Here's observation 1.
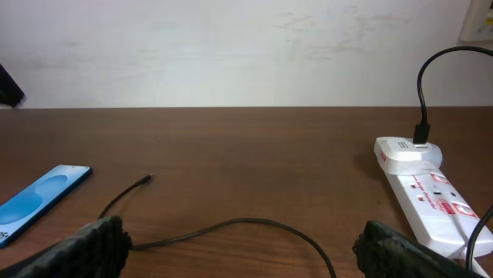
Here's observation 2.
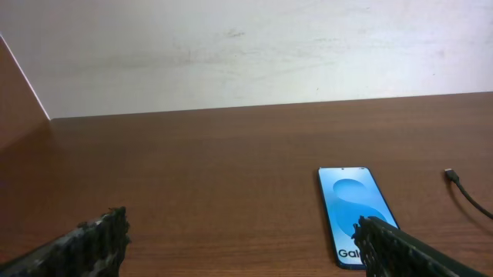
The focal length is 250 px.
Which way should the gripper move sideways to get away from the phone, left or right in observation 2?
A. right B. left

B.

